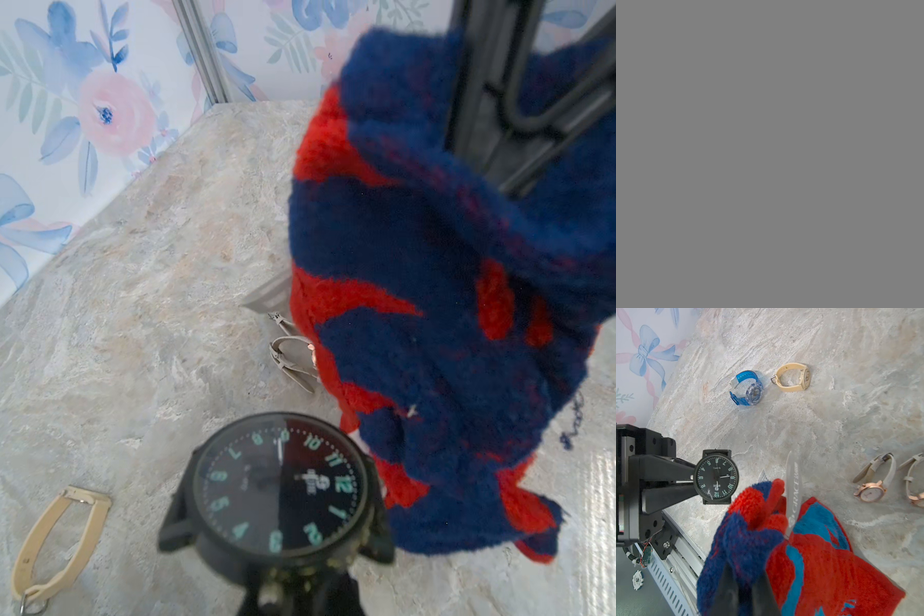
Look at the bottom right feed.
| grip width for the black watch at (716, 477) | 3.9 centimetres |
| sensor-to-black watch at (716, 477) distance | 15.0 centimetres |
